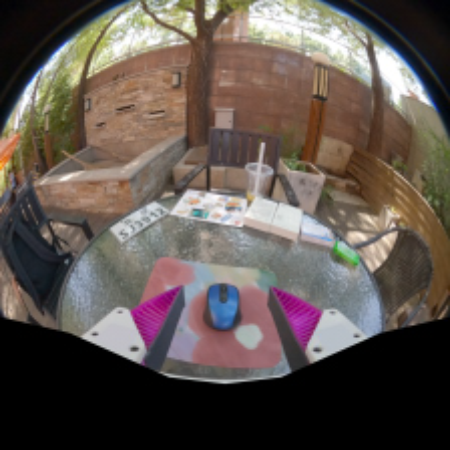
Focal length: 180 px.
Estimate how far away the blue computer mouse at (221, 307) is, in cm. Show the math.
True size ≈ 4.7 cm
Endpoints: (207, 307), (238, 307)
Size in pixels = 238 − 207 = 31 px
Depth = focal length × true size ÷ size in pixels = 180 × 4.7 ÷ 31 = 27.3 cm
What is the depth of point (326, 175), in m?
2.587
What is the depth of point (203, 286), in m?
0.320
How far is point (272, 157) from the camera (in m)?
1.076
